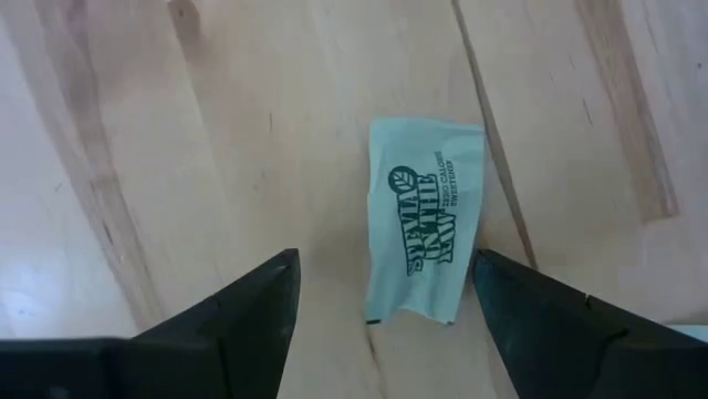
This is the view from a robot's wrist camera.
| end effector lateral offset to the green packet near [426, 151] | 10 millimeters right |
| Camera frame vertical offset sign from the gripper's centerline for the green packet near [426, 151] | up |
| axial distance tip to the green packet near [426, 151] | 8 millimeters |
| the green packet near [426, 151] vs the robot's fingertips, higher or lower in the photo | higher |
